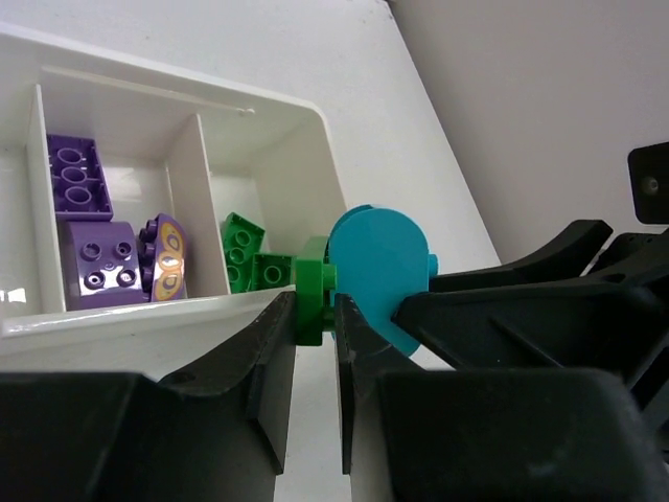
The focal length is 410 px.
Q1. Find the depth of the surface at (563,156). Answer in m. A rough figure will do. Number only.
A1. 0.57

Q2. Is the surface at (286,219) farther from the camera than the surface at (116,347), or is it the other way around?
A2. surface at (286,219)

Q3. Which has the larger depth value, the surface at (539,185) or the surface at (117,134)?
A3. surface at (539,185)

